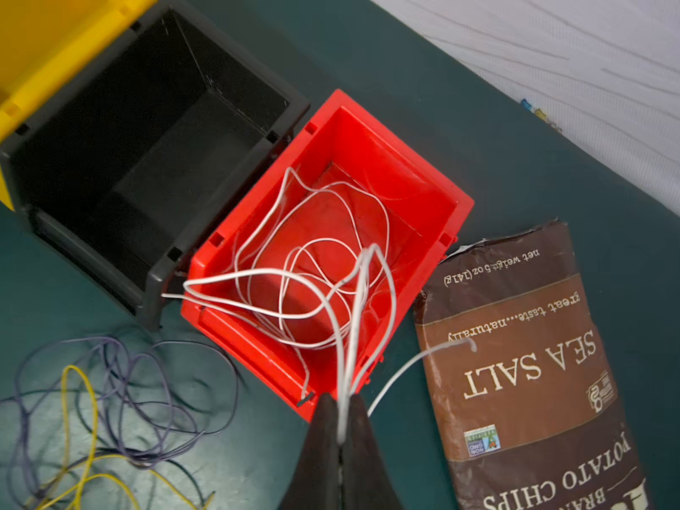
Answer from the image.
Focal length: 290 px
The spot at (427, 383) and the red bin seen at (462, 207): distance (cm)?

13.9 centimetres.

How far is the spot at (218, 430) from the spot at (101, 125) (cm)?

22.6 centimetres.

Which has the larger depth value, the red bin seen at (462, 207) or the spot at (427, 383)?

The spot at (427, 383).

